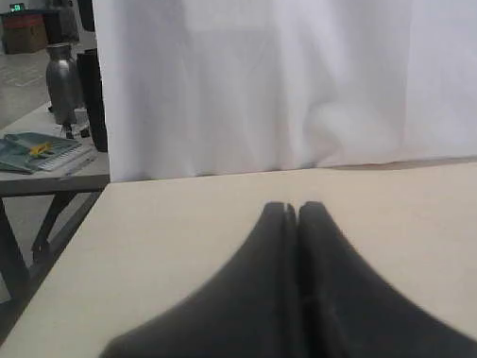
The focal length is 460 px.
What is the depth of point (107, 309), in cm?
43.6
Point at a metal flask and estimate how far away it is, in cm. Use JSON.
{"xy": [63, 85], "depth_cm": 89.9}
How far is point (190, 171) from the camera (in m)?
0.689
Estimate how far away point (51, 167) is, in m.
0.751
